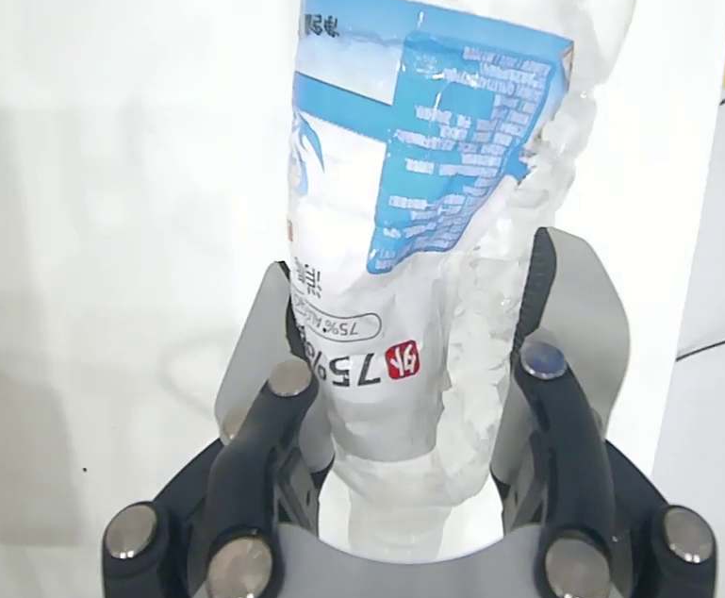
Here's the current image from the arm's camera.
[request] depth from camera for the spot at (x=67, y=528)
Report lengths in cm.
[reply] 27.3
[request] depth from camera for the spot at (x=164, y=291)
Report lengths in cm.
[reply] 21.7
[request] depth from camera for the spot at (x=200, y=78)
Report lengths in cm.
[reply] 18.5
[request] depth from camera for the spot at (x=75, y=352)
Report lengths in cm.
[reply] 23.3
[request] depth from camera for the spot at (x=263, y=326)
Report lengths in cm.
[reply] 10.9
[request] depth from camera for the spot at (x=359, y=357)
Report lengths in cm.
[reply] 9.4
